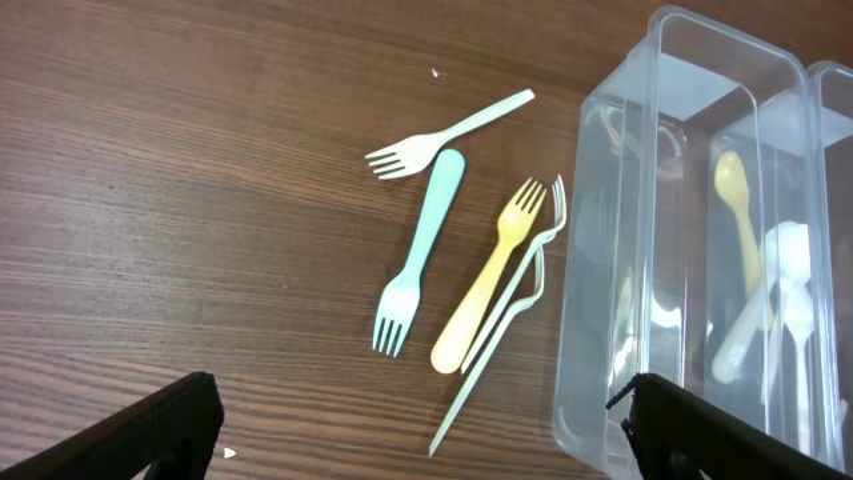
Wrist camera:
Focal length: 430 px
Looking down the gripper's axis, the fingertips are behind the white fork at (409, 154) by 24.7 centimeters.
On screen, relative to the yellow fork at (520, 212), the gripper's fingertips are lower.
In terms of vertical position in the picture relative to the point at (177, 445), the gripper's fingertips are further up.
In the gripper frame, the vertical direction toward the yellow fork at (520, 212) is down.
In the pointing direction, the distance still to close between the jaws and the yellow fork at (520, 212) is 23.8 centimeters.
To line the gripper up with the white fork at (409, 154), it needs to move 1.2 centimeters left.
